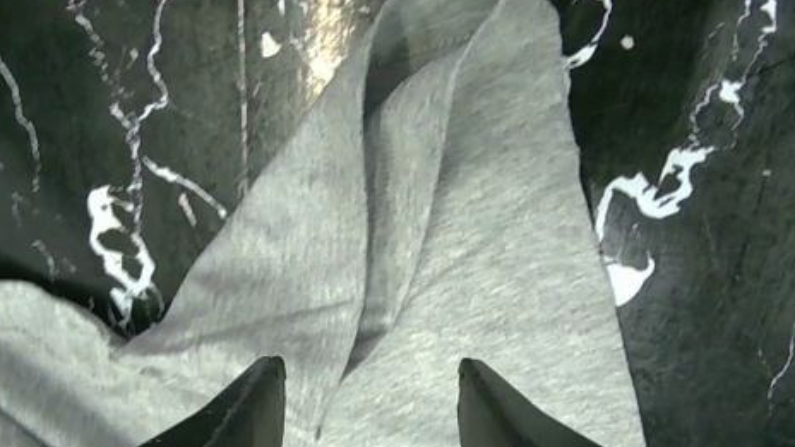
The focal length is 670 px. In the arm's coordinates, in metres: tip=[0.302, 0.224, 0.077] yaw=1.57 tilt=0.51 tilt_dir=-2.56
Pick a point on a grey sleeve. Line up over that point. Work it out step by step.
Grey sleeve: at (454, 178)
Spot straight below the gripper: (431, 261)
Gap right in the picture ≈ 0.006 m
Gap up in the picture ≈ 0.027 m
Picture right, in the arm's axes = (cos(yaw), sin(yaw)) = (cos(1.57), sin(1.57)) = (0.001, 1.000)
Picture up, in the arm's axes = (-sin(yaw), cos(yaw)) = (-1.000, 0.001)
Move = gap right * picture right + gap up * picture up = 0.006 * (0.001, 1.000) + 0.027 * (-1.000, 0.001) = (-0.027, 0.006) m
New position = tip + move = (0.302, 0.224) + (-0.027, 0.006) = (0.275, 0.230) m
Length of the move = sqrt((-0.027)^2 + 0.006^2) = 0.028 m
Lined up already (within 0.02 m)? 0.028 >= 0.02, so no
